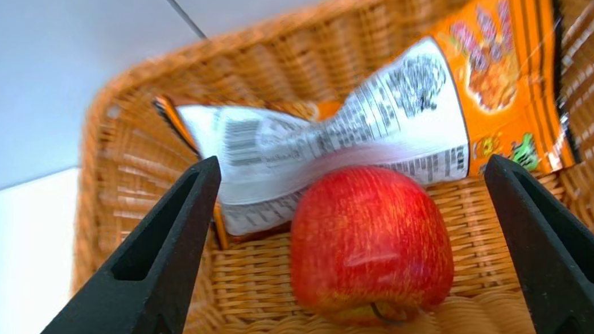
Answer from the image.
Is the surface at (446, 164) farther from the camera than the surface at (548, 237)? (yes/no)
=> Yes
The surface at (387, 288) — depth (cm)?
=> 15.3 cm
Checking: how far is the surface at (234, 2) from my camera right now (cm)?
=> 20.2 cm
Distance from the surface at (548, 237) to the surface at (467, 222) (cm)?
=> 14.4 cm
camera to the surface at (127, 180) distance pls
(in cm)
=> 23.2 cm
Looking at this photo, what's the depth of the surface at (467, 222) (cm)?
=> 21.6 cm
